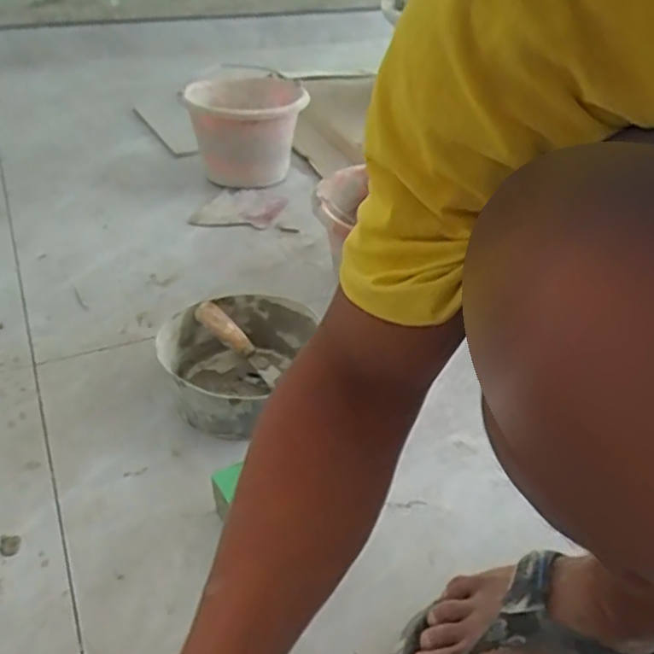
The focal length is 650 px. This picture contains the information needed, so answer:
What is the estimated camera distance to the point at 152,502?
0.619 m

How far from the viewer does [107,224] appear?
1081 mm

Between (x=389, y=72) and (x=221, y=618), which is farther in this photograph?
(x=221, y=618)

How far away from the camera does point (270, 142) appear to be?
46.64 inches

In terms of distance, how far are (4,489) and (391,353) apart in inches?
18.06

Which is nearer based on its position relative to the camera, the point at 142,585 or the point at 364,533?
the point at 364,533

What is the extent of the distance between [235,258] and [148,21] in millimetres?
1512

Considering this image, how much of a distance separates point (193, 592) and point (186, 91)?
0.929 metres

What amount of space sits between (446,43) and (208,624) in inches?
11.95

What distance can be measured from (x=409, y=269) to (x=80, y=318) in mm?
699

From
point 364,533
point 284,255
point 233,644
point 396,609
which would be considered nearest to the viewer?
point 233,644

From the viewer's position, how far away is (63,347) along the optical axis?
0.830 meters

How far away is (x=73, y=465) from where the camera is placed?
64.2cm

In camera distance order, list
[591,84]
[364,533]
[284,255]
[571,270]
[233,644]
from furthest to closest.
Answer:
[284,255]
[364,533]
[233,644]
[571,270]
[591,84]

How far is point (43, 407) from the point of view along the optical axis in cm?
72.8

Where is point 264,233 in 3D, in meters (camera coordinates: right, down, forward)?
(-0.106, -0.159, 1.100)

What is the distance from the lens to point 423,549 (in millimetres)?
583

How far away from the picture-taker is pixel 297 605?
1.174ft

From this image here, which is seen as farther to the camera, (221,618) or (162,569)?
(162,569)

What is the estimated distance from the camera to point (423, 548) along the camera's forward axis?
0.583m

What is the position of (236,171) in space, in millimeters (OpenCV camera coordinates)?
(-163, -280, 1166)

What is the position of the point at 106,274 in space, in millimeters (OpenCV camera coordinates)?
(-335, -80, 985)

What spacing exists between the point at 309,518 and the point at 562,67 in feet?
0.831
